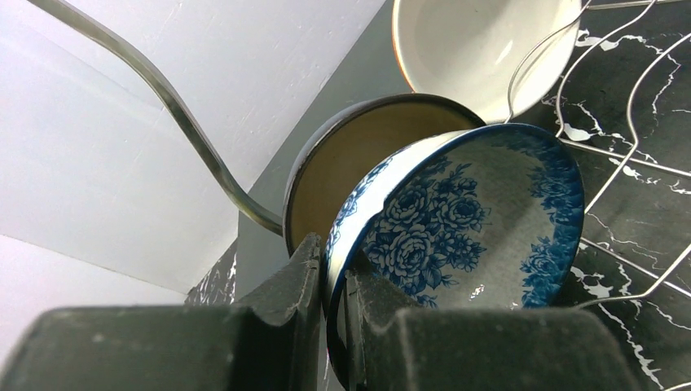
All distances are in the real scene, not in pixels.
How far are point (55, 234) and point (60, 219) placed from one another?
0.144ft

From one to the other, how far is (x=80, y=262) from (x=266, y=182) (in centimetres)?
49.0

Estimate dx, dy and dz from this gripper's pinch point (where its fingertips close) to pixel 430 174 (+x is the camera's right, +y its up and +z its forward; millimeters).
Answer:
(43, 28, 6)

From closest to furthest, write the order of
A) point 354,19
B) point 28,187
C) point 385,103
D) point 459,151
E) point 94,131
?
1. point 459,151
2. point 385,103
3. point 354,19
4. point 94,131
5. point 28,187

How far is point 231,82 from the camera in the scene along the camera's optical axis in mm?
580

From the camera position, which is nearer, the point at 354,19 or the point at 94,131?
the point at 354,19

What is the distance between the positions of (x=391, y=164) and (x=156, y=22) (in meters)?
0.56

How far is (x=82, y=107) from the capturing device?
0.57 meters

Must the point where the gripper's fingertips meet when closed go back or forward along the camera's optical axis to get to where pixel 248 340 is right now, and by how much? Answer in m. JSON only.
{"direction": "back", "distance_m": 0.109}

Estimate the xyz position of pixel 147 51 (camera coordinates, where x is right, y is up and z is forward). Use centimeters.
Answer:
(-29.7, 22.8, 53.9)

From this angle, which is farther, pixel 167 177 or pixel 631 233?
pixel 167 177

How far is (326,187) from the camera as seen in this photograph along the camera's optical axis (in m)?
0.18

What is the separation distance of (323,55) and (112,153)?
0.41m

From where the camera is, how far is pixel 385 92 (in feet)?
1.28

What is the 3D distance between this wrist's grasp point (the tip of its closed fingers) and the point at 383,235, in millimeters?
27

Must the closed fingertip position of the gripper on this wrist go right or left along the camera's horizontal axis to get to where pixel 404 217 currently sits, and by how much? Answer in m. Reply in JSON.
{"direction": "right", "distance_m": 0.033}

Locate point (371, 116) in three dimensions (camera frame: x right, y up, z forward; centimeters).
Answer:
(1.6, 4.0, 17.1)

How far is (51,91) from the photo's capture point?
0.56 meters

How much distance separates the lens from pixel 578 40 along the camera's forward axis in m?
0.27

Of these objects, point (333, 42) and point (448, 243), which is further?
point (333, 42)

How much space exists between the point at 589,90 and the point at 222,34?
0.49 metres

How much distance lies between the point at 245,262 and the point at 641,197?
1.421 ft

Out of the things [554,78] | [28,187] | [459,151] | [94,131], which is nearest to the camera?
[459,151]

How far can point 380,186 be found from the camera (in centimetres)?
10.7

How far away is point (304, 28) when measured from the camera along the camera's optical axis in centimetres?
54.5

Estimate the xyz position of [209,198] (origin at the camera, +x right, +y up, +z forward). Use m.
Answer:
(-0.259, 0.001, 0.702)

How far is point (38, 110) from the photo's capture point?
0.57 metres
